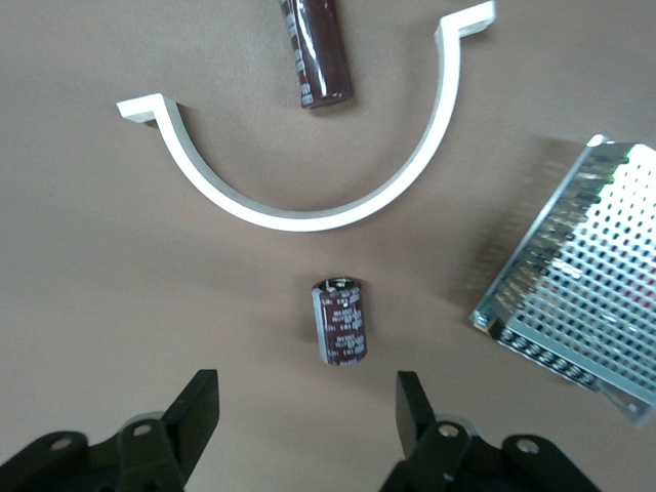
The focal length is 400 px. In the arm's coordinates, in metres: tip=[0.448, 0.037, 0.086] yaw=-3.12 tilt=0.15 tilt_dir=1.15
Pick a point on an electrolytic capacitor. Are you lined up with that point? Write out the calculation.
Electrolytic capacitor: pixel (335, 296)
Going straight down, the gripper lands at: (321, 328)
Offset right in the picture ≈ 0.008 m
Offset up in the picture ≈ 0.021 m
Picture right, in the arm's axes = (cos(yaw), sin(yaw)) = (cos(-3.12), sin(-3.12)) = (-1.000, -0.022)
Picture up, in the arm's axes = (-sin(yaw), cos(yaw)) = (0.022, -1.000)
Move = offset right × picture right + offset up × picture up = 0.008 × (-1.000, -0.022) + 0.021 × (0.022, -1.000) = (-0.008, -0.021) m
Target = tip + move = (0.448, 0.037) + (-0.008, -0.021) = (0.440, 0.016) m
Length of the move = √((-0.008)² + (-0.021)²) = 0.022 m
Lined up (within 0.02 m)? 0.022 ≥ 0.02, so no
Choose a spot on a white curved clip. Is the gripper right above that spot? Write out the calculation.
White curved clip: pixel (469, 21)
Going straight down, the gripper lands at: (321, 328)
Offset right in the picture ≈ 0.076 m
Offset up in the picture ≈ 0.160 m
Picture right, in the arm's axes = (cos(yaw), sin(yaw)) = (cos(-3.12), sin(-3.12)) = (-1.000, -0.022)
Picture up, in the arm's axes = (-sin(yaw), cos(yaw)) = (0.022, -1.000)
Move = offset right × picture right + offset up × picture up = 0.076 × (-1.000, -0.022) + 0.160 × (0.022, -1.000) = (-0.072, -0.162) m
Target = tip + move = (0.448, 0.037) + (-0.072, -0.162) = (0.376, -0.125) m
Length of the move = √((-0.072)² + (-0.162)²) = 0.177 m
Lined up (within 0.02 m)? 0.177 ≥ 0.02, so no
